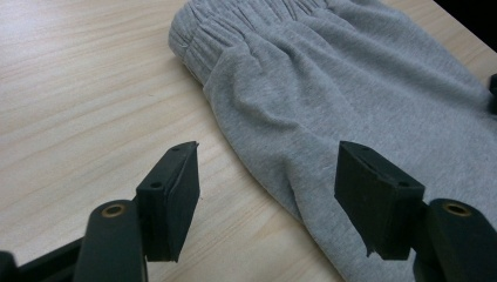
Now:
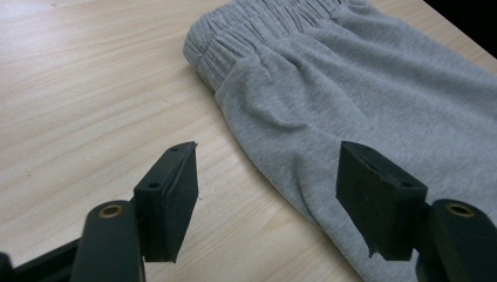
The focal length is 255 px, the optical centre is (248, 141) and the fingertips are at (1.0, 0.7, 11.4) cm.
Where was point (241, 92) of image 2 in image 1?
[229, 85]
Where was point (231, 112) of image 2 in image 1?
[219, 107]
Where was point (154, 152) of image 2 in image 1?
[137, 151]
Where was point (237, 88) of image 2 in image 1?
[224, 81]
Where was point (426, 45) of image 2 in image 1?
[424, 42]
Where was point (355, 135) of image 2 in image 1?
[349, 135]
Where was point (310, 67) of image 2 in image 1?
[303, 57]
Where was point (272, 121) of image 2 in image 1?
[261, 117]
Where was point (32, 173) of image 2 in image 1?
out of view
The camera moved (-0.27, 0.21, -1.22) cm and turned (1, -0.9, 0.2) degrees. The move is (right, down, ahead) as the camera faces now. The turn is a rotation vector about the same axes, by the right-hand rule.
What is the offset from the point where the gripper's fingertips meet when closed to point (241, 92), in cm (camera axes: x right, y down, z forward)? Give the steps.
In image 1: (229, 85)
Lens distortion: small
With the camera's turn undone = (229, 85) rotated by (-1, 0.9, -0.2) degrees = (233, 90)
Shift in x = 233 − 241 = -8 px, too small to triangulate
Estimated depth ≈ 16.4 cm
Right of the camera = (x − centre x) × depth / focal length = (241 − 248) × 16.4 / 255 = -0.5 cm
Down from the camera = (y − centre y) × depth / focal length = (92 − 141) × 16.4 / 255 = -3.2 cm
Offset = (right, down, depth) − fingertips = (-0.5, -3.2, 16.4) − (1.0, 0.7, 11.4) = (-1.5, -3.9, 5.0) cm
Between the fingers? no
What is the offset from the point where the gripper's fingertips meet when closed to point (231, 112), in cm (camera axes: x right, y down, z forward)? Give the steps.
In image 1: (219, 107)
Lens distortion: small
With the camera's turn undone = (219, 107) rotated by (-1, 0.9, -0.2) degrees = (223, 112)
Shift in x = 223 − 231 = -8 px, too small to triangulate
Estimated depth ≈ 17.0 cm
Right of the camera = (x − centre x) × depth / focal length = (231 − 248) × 17.0 / 255 = -1.1 cm
Down from the camera = (y − centre y) × depth / focal length = (112 − 141) × 17.0 / 255 = -1.9 cm
Offset = (right, down, depth) − fingertips = (-1.1, -1.9, 17.0) − (1.0, 0.7, 11.4) = (-2.1, -2.6, 5.6) cm
Between the fingers? no
